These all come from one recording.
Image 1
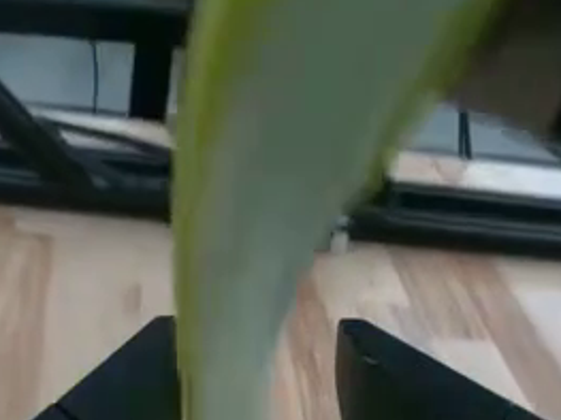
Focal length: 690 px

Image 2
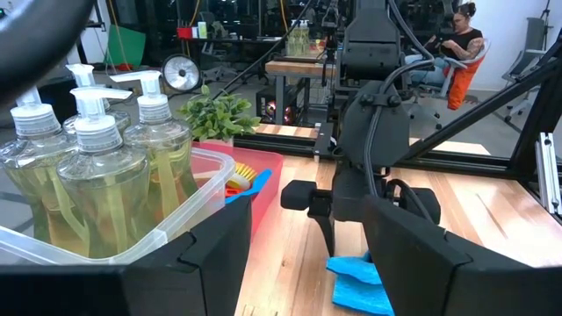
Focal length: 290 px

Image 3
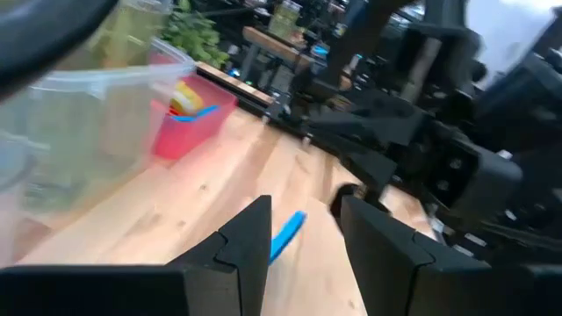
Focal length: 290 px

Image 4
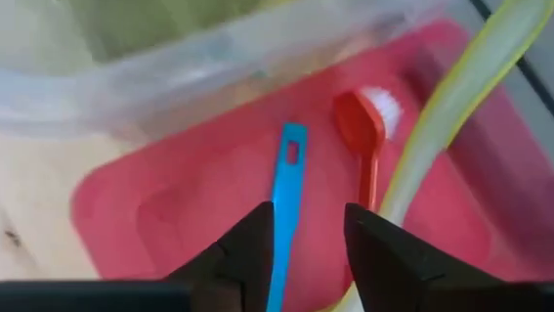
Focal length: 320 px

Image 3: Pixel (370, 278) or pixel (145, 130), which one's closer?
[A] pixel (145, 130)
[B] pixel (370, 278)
[B]
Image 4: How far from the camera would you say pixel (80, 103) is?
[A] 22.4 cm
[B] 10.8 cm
[B]
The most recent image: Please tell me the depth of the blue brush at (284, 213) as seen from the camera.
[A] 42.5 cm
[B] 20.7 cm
[B]
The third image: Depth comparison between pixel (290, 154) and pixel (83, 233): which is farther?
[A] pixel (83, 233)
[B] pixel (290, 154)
[B]
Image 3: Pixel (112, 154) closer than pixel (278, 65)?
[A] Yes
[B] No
[A]
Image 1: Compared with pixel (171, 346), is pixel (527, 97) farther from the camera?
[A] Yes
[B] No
[A]
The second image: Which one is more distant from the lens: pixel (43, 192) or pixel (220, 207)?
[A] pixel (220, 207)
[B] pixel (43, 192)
[A]
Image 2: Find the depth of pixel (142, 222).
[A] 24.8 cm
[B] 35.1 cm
[A]
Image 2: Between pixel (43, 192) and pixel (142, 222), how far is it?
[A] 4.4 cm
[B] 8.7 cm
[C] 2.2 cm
[B]
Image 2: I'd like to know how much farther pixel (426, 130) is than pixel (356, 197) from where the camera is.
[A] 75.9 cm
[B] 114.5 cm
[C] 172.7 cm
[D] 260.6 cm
[D]
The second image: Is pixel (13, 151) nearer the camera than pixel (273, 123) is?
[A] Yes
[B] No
[A]
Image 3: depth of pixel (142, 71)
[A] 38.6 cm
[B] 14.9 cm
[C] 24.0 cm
[C]
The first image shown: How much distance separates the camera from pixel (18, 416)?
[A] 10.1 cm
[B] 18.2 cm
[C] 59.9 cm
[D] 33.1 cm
[D]
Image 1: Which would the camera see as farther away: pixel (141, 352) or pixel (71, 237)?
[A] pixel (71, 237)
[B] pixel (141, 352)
[A]
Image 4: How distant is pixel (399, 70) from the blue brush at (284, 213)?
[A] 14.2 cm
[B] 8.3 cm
[A]
